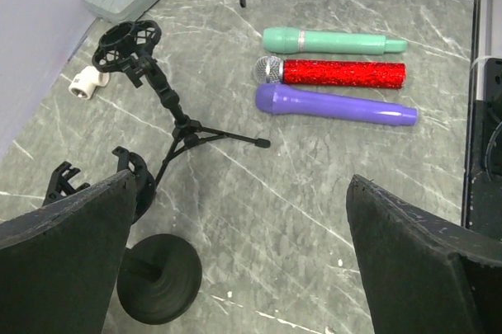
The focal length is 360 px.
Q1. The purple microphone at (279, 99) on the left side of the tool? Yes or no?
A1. No

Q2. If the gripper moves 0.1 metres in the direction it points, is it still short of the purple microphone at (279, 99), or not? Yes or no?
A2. Yes

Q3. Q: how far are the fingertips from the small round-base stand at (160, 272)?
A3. 35.3 centimetres

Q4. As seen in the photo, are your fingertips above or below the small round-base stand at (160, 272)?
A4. Above

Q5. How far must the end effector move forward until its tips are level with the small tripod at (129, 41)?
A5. 28.0 centimetres

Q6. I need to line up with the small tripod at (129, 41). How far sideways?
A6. Left 15.0 centimetres

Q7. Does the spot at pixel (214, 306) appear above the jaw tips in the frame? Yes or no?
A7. No

